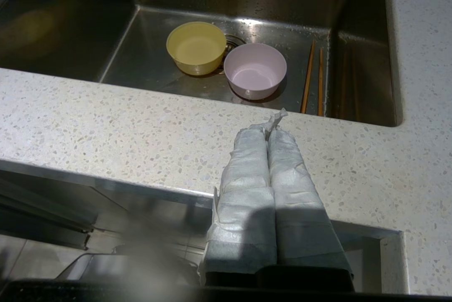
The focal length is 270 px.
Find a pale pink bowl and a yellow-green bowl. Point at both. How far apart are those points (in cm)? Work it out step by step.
Pale pink bowl: pixel (254, 69), depth ~ 55.4 cm
Yellow-green bowl: pixel (196, 45), depth ~ 56.7 cm
Offset across the image ~ 13.3 cm
Depth offset = 56.7 - 55.4 = 1.3 cm
Distance = sqrt(offset across the image**2 + depth offset**2) = sqrt(13.3**2 + 1.3**2) = 13.4 cm
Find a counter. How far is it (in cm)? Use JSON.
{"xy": [137, 130], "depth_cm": 26.2}
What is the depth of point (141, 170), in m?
0.243
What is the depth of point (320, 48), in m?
0.577
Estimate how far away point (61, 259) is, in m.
1.003
